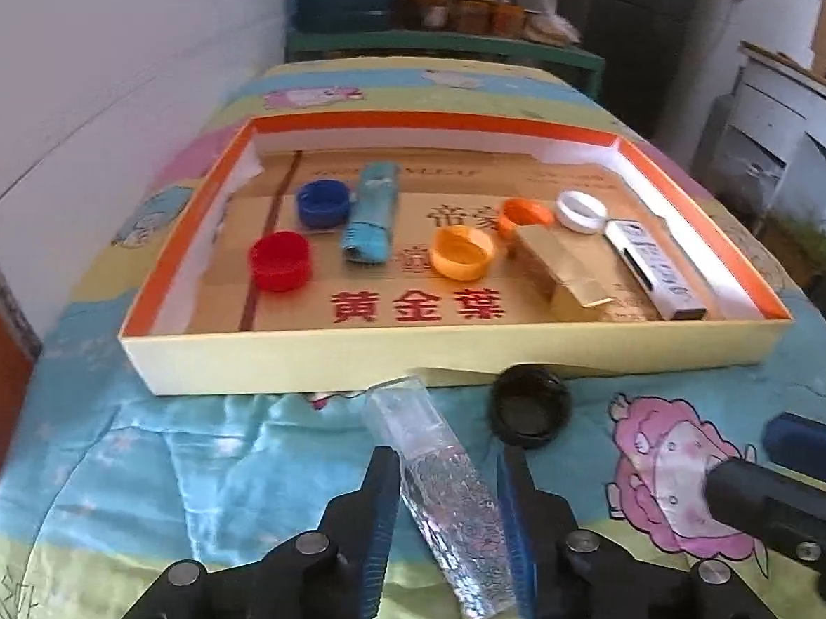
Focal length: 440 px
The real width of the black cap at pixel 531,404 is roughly 1.2 inches.
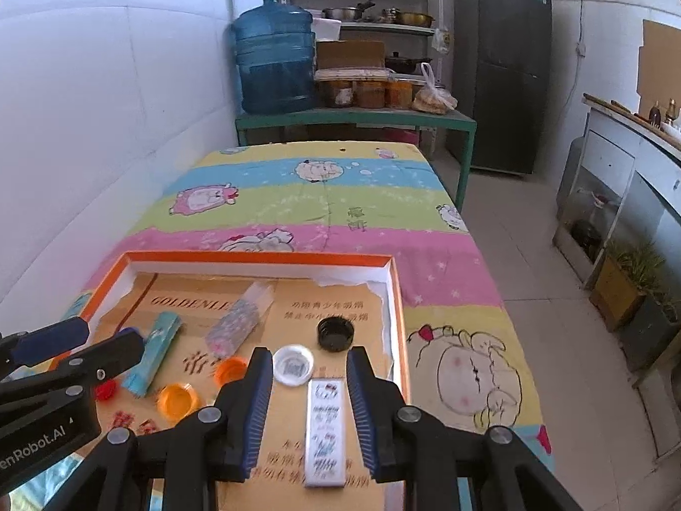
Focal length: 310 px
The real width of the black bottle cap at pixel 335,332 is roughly 1.1 inches.
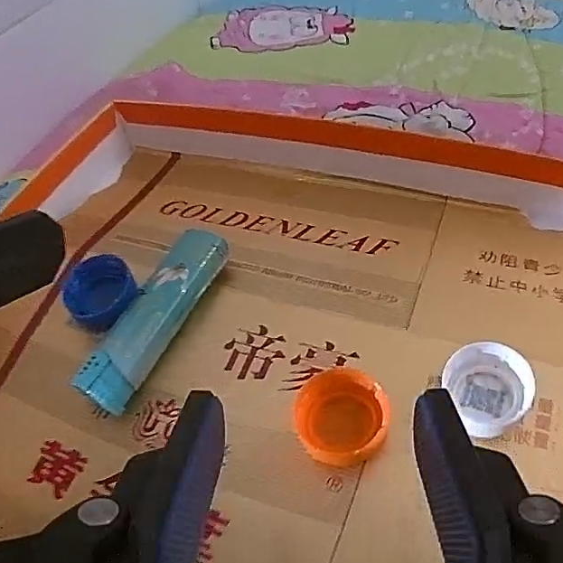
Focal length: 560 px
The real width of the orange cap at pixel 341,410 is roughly 1.2 inches.
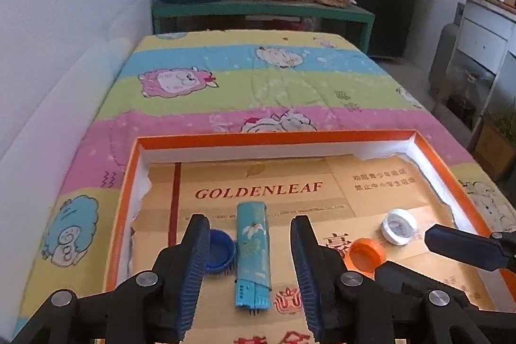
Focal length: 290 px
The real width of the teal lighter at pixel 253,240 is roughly 0.9 inches.
